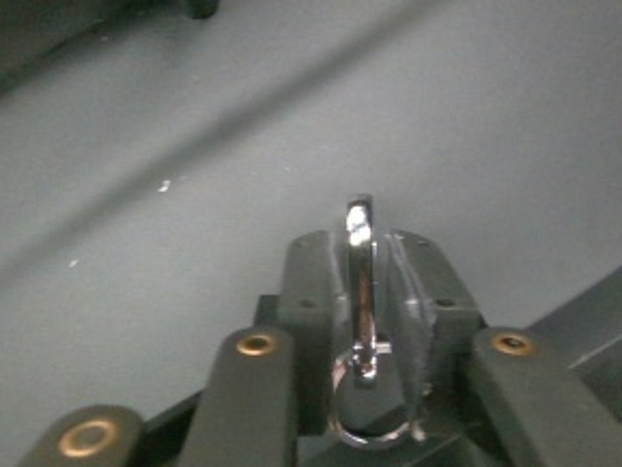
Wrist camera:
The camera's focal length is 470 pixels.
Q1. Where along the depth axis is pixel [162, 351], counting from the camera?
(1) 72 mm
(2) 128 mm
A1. 2

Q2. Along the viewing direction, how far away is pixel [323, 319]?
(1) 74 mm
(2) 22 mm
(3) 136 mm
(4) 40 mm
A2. 1

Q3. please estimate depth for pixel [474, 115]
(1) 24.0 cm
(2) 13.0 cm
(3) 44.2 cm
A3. 2

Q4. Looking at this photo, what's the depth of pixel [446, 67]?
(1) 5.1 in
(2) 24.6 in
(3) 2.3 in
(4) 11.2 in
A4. 1

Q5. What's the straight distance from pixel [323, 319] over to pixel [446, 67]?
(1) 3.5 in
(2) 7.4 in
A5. 1

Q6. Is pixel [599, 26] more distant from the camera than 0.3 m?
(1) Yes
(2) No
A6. 2

